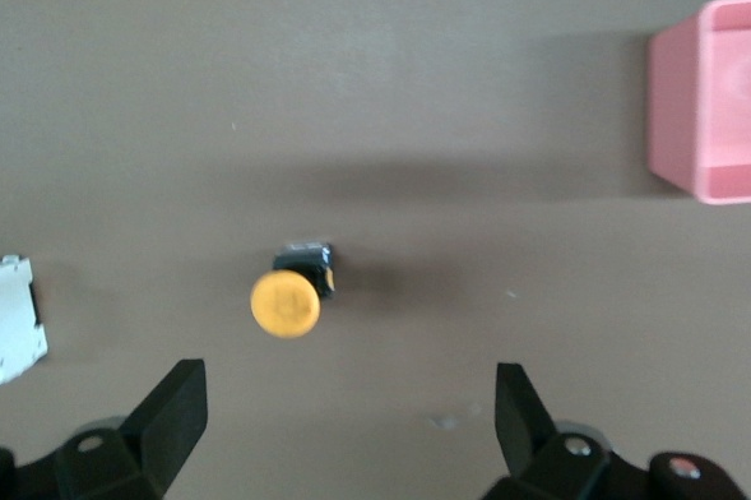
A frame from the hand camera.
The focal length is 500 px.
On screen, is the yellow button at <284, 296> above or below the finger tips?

above

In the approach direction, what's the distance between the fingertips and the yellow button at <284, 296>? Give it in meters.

~0.114 meters

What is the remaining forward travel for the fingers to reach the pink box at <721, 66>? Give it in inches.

~6.8 inches

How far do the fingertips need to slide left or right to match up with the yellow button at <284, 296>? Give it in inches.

left 1.8 inches

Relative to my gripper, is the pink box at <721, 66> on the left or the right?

right

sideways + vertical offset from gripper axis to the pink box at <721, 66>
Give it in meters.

right 0.233 meters, up 0.126 meters

